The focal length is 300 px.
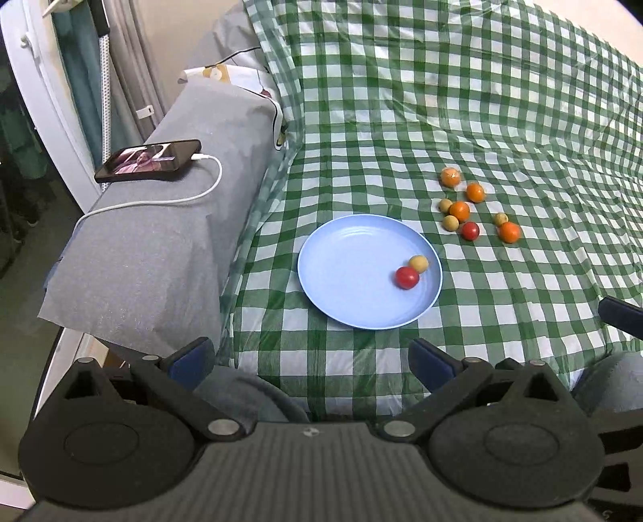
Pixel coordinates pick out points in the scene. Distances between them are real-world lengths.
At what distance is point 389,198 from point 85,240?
1.546 ft

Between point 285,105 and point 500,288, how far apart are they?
0.537m

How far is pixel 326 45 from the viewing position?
0.543 meters

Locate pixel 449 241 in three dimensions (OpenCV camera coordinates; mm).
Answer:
(221, -43, 449)

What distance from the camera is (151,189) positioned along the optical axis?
311 mm

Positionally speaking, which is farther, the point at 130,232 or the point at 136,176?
the point at 136,176

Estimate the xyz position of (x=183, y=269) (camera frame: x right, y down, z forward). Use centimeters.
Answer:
(-13.6, 0.2, 29.2)

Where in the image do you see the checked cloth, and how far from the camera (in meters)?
(482, 100), 0.579 meters

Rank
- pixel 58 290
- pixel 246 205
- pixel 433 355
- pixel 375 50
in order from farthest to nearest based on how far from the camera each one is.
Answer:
pixel 375 50, pixel 246 205, pixel 58 290, pixel 433 355

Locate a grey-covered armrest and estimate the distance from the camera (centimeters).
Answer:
(161, 241), 28.3 centimeters

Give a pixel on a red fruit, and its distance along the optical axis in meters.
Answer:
(407, 277), 0.382 meters

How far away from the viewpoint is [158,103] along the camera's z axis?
72.7 cm

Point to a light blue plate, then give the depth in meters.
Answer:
(346, 289), 0.394 meters

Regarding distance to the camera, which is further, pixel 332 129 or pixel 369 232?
pixel 332 129

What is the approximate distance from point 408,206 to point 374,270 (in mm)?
165

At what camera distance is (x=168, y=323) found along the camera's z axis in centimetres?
26.2

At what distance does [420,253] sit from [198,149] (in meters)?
0.342

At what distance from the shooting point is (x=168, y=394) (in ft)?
0.227

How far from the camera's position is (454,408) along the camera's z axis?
65 mm

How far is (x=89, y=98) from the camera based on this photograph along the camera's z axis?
56.5cm

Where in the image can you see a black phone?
(149, 161)

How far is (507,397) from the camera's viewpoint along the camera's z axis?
6.5 cm
